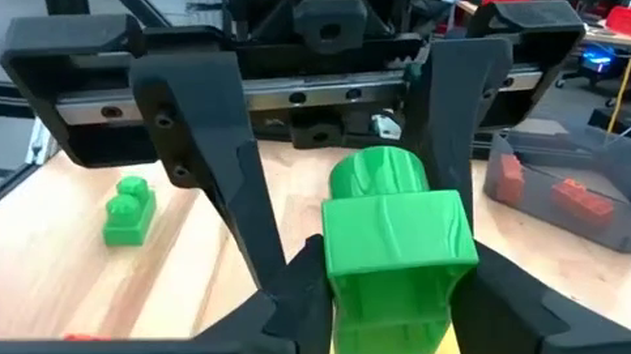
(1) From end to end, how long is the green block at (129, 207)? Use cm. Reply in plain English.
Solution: Physically, the green block at (129, 207) is about 6.2 cm in length.
